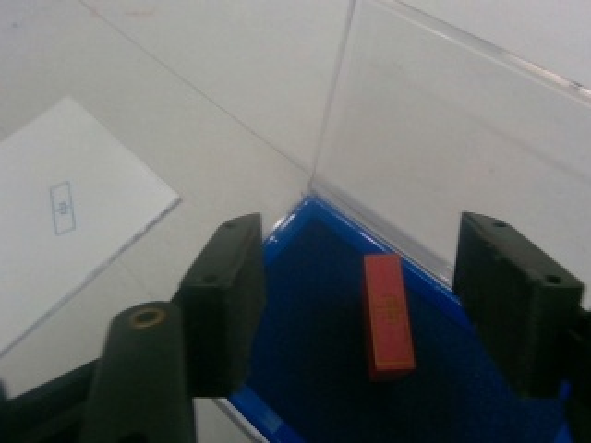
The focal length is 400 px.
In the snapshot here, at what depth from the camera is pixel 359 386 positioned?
139 mm

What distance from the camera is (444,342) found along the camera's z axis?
142mm

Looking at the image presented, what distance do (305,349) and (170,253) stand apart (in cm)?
8.0

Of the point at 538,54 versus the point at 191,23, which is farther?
the point at 191,23

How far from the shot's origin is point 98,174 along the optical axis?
0.215 metres

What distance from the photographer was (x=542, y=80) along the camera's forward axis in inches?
8.24

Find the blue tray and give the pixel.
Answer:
(303,360)

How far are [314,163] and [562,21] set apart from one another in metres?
0.178

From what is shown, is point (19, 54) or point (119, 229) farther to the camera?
point (19, 54)

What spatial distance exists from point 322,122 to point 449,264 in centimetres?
9.9

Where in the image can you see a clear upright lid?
(505, 157)

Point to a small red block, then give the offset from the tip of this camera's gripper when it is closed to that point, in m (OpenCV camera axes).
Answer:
(388, 312), offset (0.013, 0.023, 0.014)

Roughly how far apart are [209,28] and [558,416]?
0.269m

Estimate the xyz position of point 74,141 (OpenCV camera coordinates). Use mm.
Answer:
(-120, -44, 227)

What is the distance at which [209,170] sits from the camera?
8.18 inches

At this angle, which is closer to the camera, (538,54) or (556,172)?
(556,172)

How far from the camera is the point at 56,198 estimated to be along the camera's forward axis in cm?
21.1

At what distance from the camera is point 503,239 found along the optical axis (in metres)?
0.082

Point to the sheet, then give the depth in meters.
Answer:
(36, 250), 0.198 meters

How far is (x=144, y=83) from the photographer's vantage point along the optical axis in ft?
0.794

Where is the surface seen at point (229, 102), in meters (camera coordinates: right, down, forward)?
(-0.036, -0.067, 0.227)
